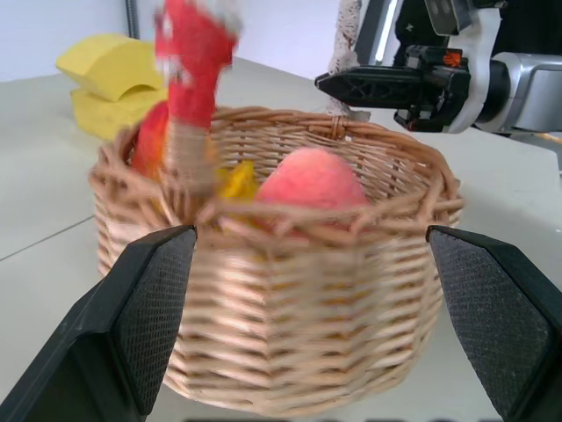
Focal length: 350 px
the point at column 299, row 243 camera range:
121 mm.
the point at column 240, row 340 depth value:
143 mm.
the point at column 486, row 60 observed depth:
234 mm.
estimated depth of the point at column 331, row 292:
135 mm.
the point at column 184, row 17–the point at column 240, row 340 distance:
119 mm.
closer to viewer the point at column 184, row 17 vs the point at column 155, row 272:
The point at column 155, row 272.
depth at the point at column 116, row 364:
61 mm.
